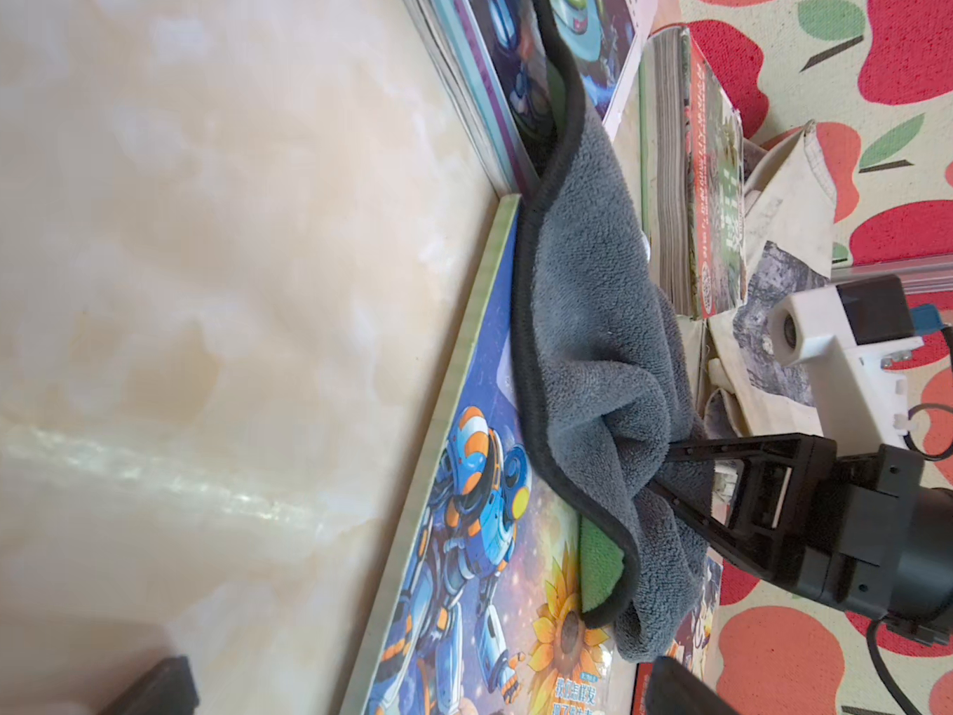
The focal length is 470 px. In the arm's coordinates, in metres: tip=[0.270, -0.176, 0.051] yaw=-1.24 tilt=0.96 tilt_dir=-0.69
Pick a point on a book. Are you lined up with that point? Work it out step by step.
Book: at (483, 616)
Spot straight below the gripper: (303, 619)
Error right in the picture ≈ 0.073 m
Error up in the picture ≈ -0.021 m
Picture right, in the arm's axes = (cos(yaw), sin(yaw)) = (cos(-1.24), sin(-1.24)) = (0.325, -0.946)
Picture up, in the arm's axes = (-sin(yaw), cos(yaw)) = (0.946, 0.325)
Move = error right · picture right + error up · picture up = 0.073 · (0.325, -0.946) + (-0.021) · (0.946, 0.325) = (0.004, -0.076) m
Goal = tip + move = (0.270, -0.176) + (0.004, -0.076) = (0.274, -0.252) m
Distance to move = √(0.004² + (-0.076)²) = 0.076 m
Lined up (within 0.02 m)? 0.076 ≥ 0.02, so no
